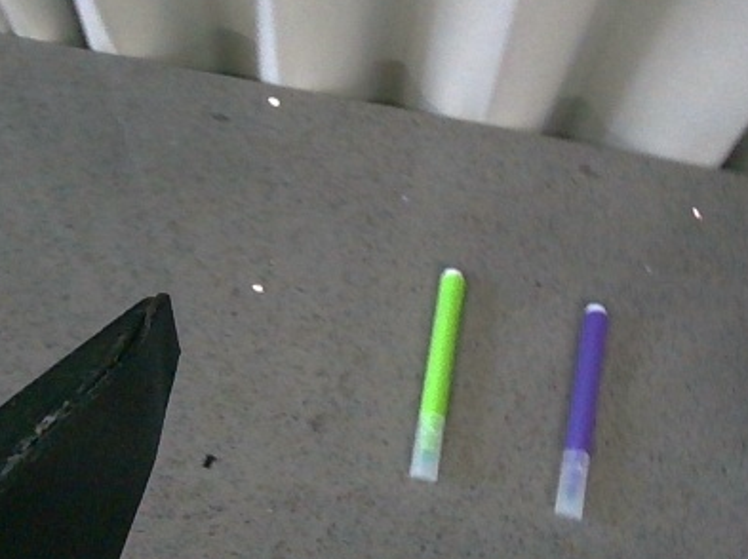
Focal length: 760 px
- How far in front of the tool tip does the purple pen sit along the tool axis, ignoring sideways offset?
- 25.1 cm
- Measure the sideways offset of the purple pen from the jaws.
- right 10.0 cm
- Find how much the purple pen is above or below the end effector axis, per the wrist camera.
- down 29.2 cm
